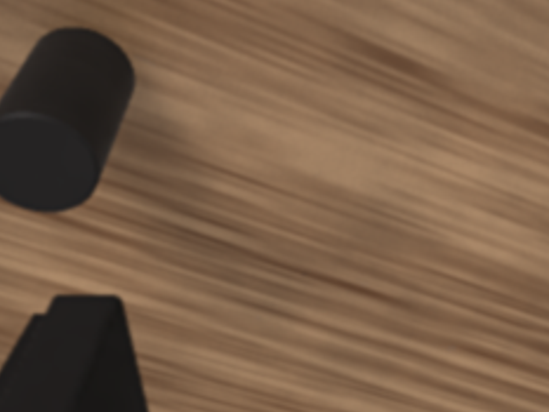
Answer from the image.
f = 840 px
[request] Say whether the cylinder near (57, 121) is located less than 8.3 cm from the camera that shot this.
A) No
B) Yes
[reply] A)
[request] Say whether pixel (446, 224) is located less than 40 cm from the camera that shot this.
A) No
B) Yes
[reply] B)
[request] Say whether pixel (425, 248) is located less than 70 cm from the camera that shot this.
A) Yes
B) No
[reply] A)
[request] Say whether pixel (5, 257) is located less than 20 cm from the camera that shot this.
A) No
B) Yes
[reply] A)
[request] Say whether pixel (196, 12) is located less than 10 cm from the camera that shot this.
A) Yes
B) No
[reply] B)
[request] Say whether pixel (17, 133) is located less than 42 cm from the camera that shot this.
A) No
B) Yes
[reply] B)
